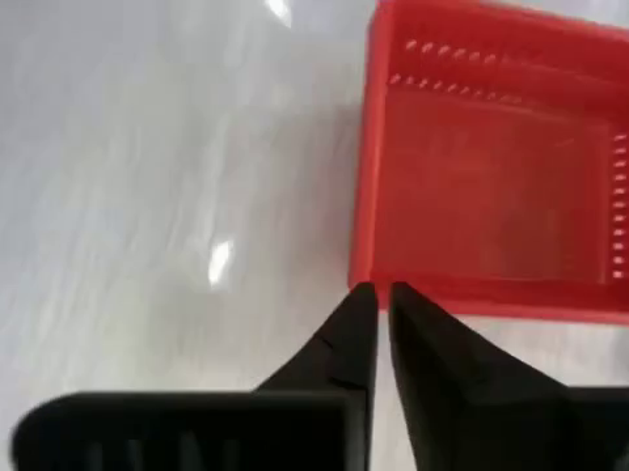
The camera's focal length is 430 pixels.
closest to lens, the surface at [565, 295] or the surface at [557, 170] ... the surface at [565, 295]
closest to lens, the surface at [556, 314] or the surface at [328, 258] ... the surface at [556, 314]
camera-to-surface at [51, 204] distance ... 19.2 centimeters
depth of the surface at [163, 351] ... 19.2 centimeters
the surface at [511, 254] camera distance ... 20.5 centimeters
